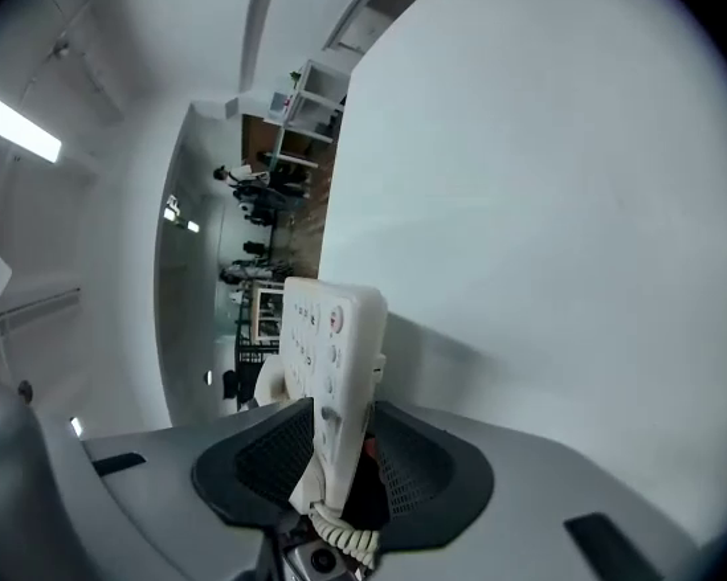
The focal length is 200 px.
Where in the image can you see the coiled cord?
[344,532]

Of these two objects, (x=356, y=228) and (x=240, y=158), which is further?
(x=240, y=158)

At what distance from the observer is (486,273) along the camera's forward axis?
0.120m

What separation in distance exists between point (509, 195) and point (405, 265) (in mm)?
98

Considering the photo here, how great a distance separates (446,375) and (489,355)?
36 mm

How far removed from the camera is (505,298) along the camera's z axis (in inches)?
4.32

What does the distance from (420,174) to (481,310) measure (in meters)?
0.131

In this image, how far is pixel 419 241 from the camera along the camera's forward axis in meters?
0.169

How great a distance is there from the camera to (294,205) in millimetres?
3715

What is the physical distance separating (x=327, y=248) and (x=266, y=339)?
8.557ft

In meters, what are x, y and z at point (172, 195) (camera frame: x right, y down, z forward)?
(-3.849, -2.049, 2.829)

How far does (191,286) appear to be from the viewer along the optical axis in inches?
185.94

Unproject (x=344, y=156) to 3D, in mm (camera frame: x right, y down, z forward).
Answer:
(-26, -220, 293)

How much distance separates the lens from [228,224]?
5062 mm

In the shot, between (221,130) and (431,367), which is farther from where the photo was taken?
(221,130)

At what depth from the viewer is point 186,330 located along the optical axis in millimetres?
4411

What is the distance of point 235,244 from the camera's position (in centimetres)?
527.1

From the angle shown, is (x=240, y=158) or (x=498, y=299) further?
(x=240, y=158)
